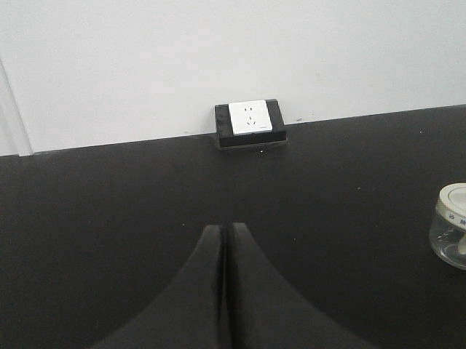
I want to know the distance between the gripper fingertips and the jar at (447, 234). 391 mm
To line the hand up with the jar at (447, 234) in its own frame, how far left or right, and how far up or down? right 260 mm, down 161 mm
